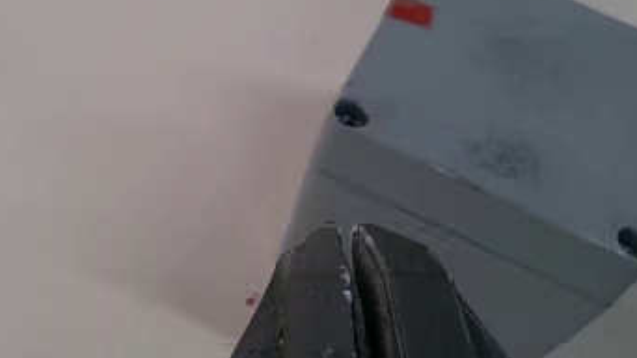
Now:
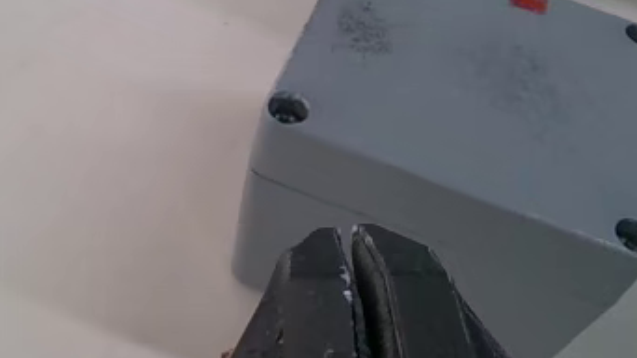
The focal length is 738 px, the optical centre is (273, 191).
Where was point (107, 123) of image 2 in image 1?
[150, 97]
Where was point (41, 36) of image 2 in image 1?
[87, 13]
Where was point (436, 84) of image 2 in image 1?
[466, 67]
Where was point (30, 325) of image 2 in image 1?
[84, 277]
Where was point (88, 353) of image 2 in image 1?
[138, 304]
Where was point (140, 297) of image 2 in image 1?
[184, 256]
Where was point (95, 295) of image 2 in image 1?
[143, 252]
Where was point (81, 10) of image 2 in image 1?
out of view
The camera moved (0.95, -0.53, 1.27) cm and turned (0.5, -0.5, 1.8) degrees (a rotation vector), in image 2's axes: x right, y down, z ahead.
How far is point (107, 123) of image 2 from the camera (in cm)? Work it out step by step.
Same point in image 1: (150, 97)
Lens distortion: small
With the camera's turn undone = (150, 97) rotated by (-0.5, 0.5, -1.8) degrees = (154, 107)
Disparity in x = 154 - 107 = 47 px
Pixels from centre = 154 - 273 = -119 px
Depth = (focal length * move right - pixels from centre * move ahead) / disparity = (738 * 0.95 - (-119) * 1.27) / 47 = (701.1 - (-151.13)) / 47 = 852.23 / 47 = 18.1 cm
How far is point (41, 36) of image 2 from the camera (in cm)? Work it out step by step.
Same point in image 1: (87, 13)
Lens distortion: small
With the camera's turn undone = (87, 13) rotated by (-0.5, 0.5, -1.8) degrees = (89, 26)
Disparity in x = 89 - 41 = 48 px
Pixels from centre = 89 - 273 = -184 px
Depth = (focal length * move right - pixels from centre * move ahead) / disparity = (738 * 0.95 - (-184) * 1.27) / 48 = (701.1 - (-233.68)) / 48 = 934.78 / 48 = 19.5 cm
